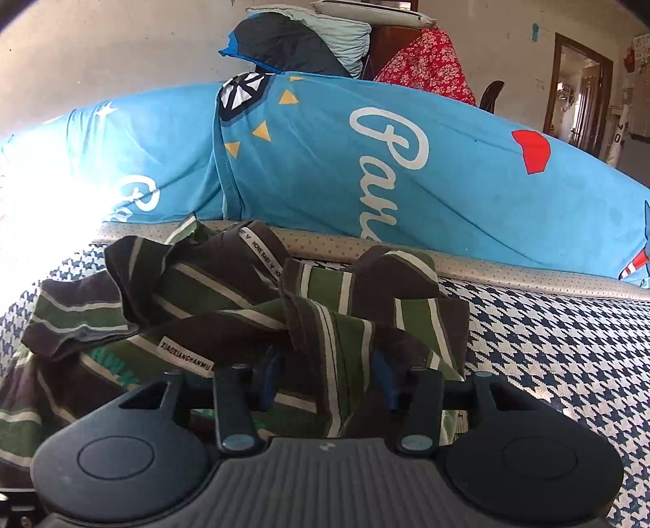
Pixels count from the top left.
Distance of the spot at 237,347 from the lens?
185 mm
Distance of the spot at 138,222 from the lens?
307 mm
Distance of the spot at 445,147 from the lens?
270 mm
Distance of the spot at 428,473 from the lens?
47 mm
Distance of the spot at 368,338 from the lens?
162 mm
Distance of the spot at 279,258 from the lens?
235 mm
